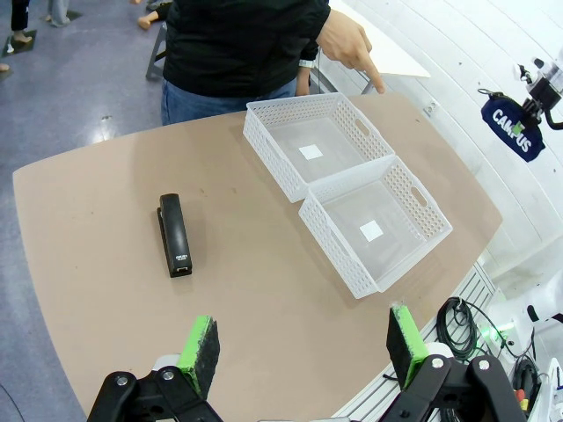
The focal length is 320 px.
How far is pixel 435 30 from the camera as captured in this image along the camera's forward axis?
68.24 inches

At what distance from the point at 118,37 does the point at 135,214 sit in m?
2.421

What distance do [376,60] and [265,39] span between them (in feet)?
2.600

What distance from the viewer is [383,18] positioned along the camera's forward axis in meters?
2.013

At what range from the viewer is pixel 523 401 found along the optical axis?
2.128 ft

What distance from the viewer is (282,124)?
2.275 ft

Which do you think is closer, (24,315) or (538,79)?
(538,79)

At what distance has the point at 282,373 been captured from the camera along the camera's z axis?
42.9cm

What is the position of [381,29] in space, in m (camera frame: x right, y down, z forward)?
(0.738, -1.554, 2.080)

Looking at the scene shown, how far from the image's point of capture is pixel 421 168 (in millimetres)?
852

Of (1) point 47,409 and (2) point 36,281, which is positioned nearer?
(2) point 36,281

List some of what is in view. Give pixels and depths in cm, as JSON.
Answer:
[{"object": "pouch", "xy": [512, 127], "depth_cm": 60.9}]

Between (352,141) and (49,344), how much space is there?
4.385 ft

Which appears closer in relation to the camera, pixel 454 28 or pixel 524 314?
pixel 524 314

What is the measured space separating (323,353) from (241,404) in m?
0.151

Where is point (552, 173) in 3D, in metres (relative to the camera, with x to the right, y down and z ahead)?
(1.606, -0.328, 1.429)

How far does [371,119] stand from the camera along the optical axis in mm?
873

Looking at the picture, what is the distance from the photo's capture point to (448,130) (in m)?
1.982
